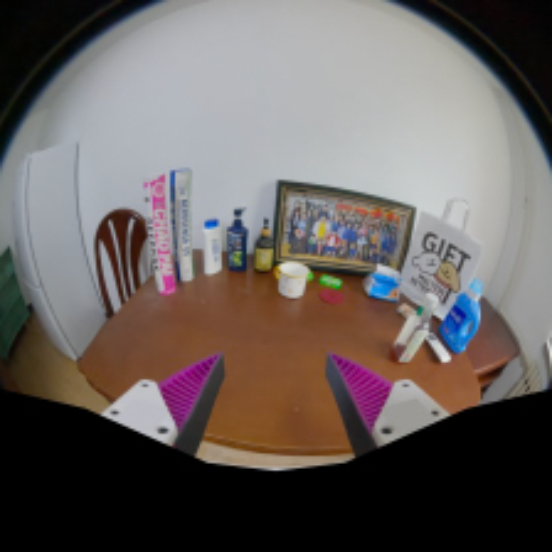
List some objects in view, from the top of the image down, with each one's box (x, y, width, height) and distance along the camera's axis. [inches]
pink and white box: [143, 175, 32, 121], 19.9 in
framed group photo: [274, 180, 142, 94], 32.6 in
white gift bag: [402, 200, 81, 118], 24.0 in
dark blue pump bottle: [227, 207, 22, 64], 29.1 in
wooden chair: [94, 209, 54, 109], 34.8 in
white bottle: [205, 219, 17, 57], 27.9 in
white mug: [274, 261, 36, 37], 26.0 in
blue tissue pack: [365, 264, 37, 39], 28.6 in
red coaster: [318, 288, 25, 15], 29.3 in

